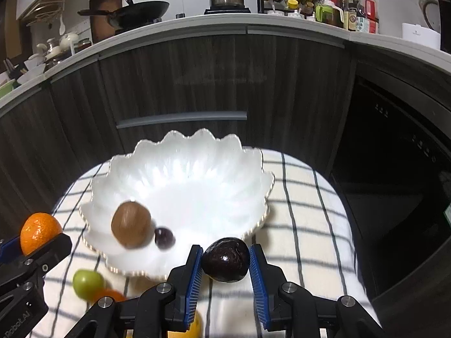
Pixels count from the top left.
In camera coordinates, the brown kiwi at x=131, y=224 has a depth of 24 cm.
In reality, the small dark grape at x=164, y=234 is 3 cm wide.
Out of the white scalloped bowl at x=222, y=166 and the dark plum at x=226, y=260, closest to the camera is the dark plum.
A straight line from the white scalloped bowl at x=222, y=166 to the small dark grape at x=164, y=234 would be 16 cm long.
